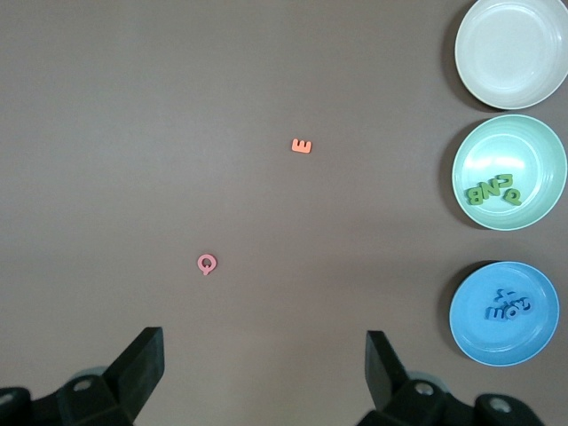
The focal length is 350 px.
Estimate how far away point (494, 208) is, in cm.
61.1
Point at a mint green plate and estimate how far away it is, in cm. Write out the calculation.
Pixel: (517, 145)
Opposite edges: (509, 114), (509, 230)
Apparent size = 230 − 114 = 116 px
Physical size ≈ 19.8 cm
Depth = focal length × physical size ÷ apparent size = 350 × 19.8 ÷ 116 = 59.7 cm
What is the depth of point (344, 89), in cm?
59.3
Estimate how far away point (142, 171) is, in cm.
60.8
